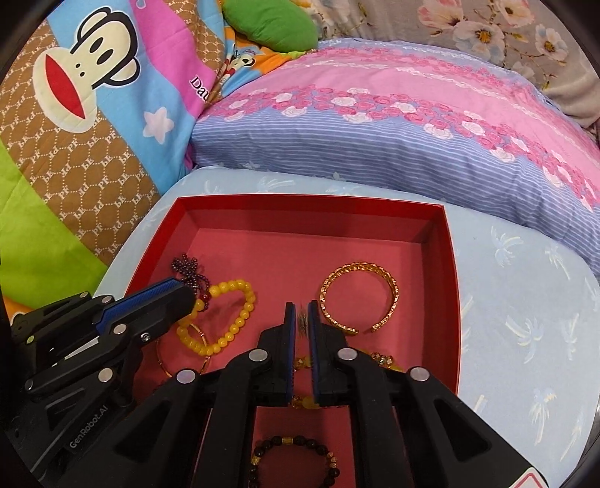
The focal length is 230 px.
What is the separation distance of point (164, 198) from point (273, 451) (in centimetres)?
34.3

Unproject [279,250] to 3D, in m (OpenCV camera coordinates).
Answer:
(-0.020, -0.002, 0.207)

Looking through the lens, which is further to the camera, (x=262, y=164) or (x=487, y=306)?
(x=262, y=164)

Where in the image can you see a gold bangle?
(358,297)

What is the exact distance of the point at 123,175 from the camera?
0.786 ft

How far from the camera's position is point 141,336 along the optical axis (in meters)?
0.08

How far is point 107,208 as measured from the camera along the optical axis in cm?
23.2

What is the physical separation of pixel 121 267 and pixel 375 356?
31.0 centimetres

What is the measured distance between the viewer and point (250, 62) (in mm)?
432

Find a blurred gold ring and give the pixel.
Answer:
(302, 319)

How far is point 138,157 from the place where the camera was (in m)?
0.25

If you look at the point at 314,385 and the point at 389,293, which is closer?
the point at 314,385

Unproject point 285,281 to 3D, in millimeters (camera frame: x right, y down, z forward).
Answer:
(-13, 24, 190)

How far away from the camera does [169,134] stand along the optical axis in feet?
0.96

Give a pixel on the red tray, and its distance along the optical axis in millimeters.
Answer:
[452,293], 116 millimeters

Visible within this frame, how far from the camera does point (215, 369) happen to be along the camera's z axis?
15.8cm

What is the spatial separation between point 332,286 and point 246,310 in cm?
7.1

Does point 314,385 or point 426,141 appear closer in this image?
point 314,385

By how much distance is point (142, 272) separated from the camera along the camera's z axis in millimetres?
170

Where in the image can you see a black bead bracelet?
(296,456)

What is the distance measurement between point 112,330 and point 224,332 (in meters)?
0.11
